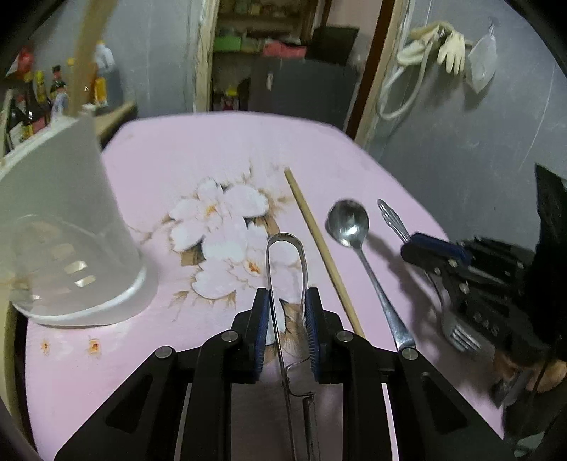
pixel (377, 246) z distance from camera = 20.5cm
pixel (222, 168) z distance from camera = 24.7cm
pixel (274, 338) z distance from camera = 13.1cm
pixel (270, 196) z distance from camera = 22.9cm
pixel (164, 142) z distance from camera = 27.6cm
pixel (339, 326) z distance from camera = 8.8cm
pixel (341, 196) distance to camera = 25.1cm
